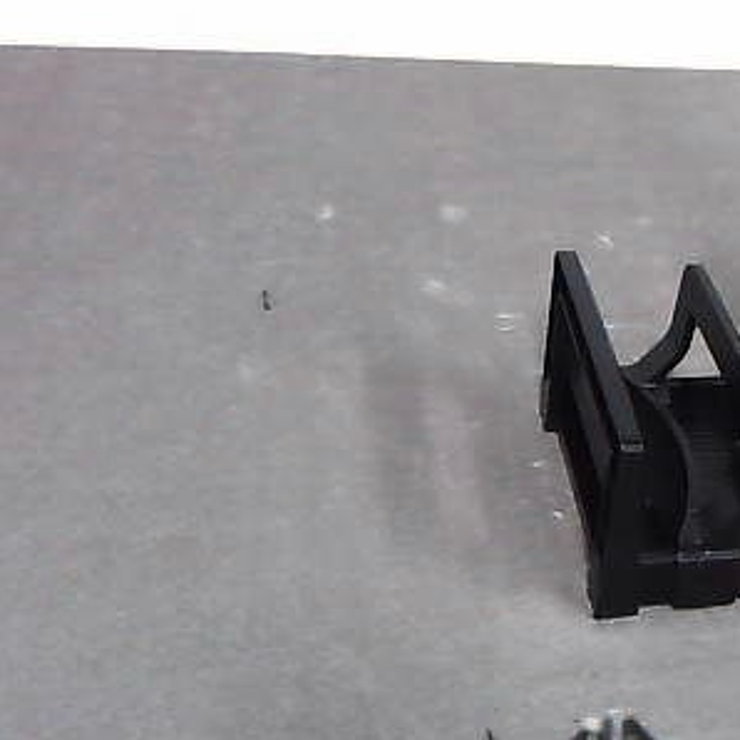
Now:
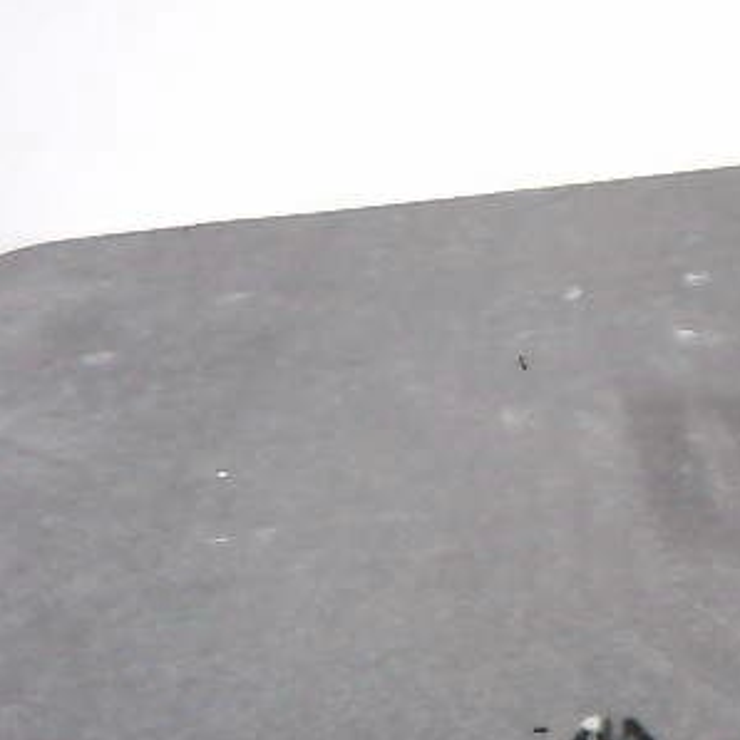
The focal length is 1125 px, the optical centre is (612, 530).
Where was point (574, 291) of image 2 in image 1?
[327, 210]
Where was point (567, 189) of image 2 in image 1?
[331, 63]
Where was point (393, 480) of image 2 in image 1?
[120, 440]
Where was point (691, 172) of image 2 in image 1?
[464, 64]
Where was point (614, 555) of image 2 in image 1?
[338, 554]
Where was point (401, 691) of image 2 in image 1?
[117, 697]
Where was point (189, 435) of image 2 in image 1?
out of view
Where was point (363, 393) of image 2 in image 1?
[92, 319]
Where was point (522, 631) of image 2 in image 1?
[242, 637]
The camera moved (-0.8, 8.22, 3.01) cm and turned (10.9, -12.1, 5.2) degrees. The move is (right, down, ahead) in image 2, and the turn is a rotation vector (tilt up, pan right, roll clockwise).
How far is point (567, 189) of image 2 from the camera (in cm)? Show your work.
Match in image 1: (331, 63)
Lens distortion: small
With the camera's turn undone = (331, 63) rotated by (-10.9, 12.1, -5.2) degrees = (555, 323)
Shift in y = 323 - 189 = 134 px
Pixels from centre = 323 - 530 = -207 px
Depth = (focal length · move down - pixels from centre · move ahead) / shift = (1125 · 8.22 - (-207) · 3.01) / 134 = (9247.5 - (-623.07)) / 134 = 9870.57 / 134 = 73.7 cm
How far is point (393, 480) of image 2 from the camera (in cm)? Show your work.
Match in image 1: (120, 440)
Lens distortion: small
With the camera's turn undone = (120, 440) rotated by (-10.9, 12.1, -5.2) degrees = (385, 686)
Shift in y = 686 - 480 = 206 px
Pixels from centre = 686 - 530 = 156 px
Depth = (focal length · move down - pixels from centre · move ahead) / shift = (1125 · 8.22 - 156 · 3.01) / 206 = (9247.5 - 469.56) / 206 = 8777.94 / 206 = 42.6 cm
